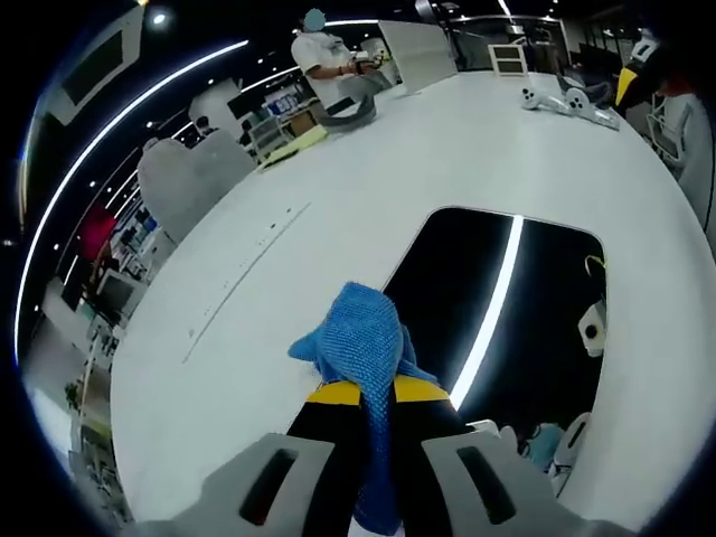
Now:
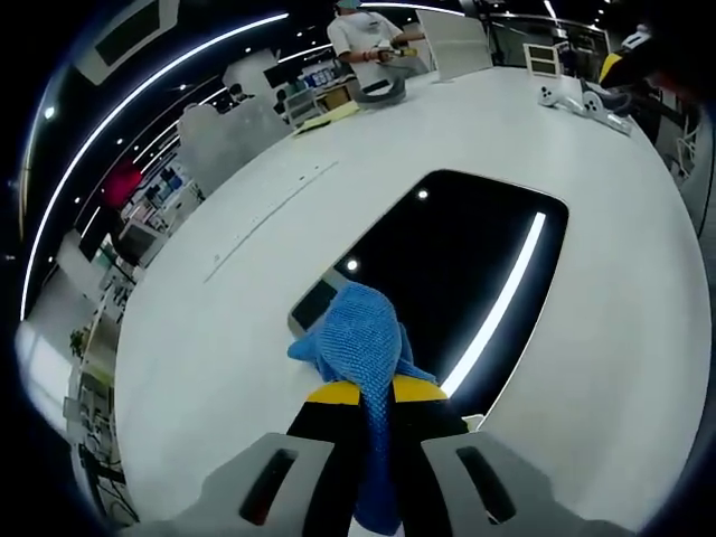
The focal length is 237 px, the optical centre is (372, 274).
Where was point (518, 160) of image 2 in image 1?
[522, 179]
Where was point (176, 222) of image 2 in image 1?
[152, 268]
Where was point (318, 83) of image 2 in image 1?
[282, 110]
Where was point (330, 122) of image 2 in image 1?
[298, 151]
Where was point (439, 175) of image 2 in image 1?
[438, 209]
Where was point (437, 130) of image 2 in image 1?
[420, 149]
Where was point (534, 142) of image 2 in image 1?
[530, 153]
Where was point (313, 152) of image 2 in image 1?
[283, 188]
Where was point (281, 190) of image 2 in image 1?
[252, 238]
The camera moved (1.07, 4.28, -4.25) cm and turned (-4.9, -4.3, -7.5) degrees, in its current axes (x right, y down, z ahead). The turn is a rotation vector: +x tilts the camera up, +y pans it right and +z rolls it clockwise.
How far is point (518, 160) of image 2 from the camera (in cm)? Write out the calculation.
Same point in image 1: (522, 179)
Lens distortion: too large to triangulate
Depth by eye ≈ 22.4 cm
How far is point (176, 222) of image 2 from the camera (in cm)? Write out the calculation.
Same point in image 1: (152, 268)
Lens distortion: too large to triangulate
Depth by eye ≈ 150.3 cm
